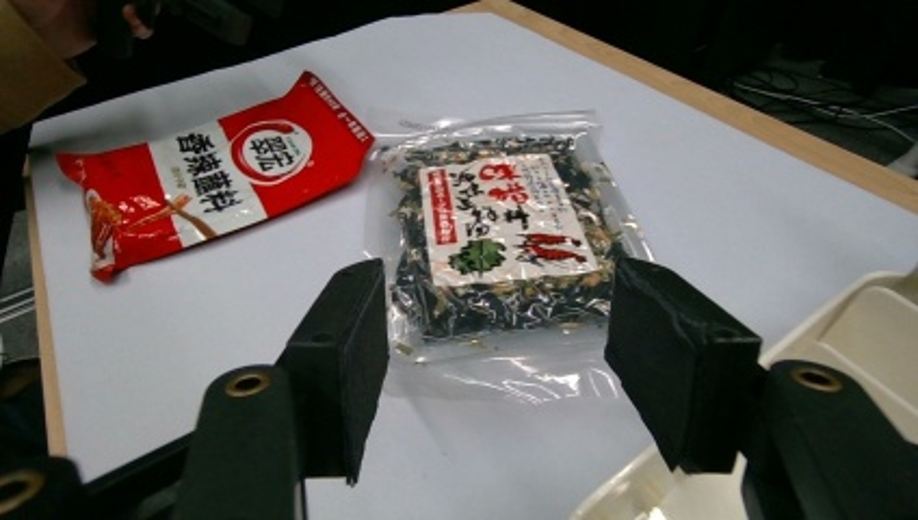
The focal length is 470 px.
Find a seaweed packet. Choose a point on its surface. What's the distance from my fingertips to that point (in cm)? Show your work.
Where the fingertips would meet: at (495, 287), depth ≈ 11.2 cm
Seaweed packet: at (507, 211), depth ≈ 31.3 cm
Forward = object depth − fingertip depth = 31.3 − 11.2 = 20.1 cm
Right of the fingertips ≈ 2.4 cm
Down from the fingertips ≈ -3.9 cm
Distance = √(forward² + right² + down²) = √(20.1² + 2.4² + (-3.9)²) = 20.6 cm
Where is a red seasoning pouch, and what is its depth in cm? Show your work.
Location: (182, 189)
Opposite edges: (89, 215), (360, 125)
Size in pixels = √((360 − 89)² + (215 − 125)²) = 286 px
True size ≈ 20.3 cm
Distance from the camera = focal length × true size ÷ size in pixels = 470 × 20.3 ÷ 286 = 33.4 cm
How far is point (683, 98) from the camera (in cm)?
44.4
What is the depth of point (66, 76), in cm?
34.7
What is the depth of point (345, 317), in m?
0.076
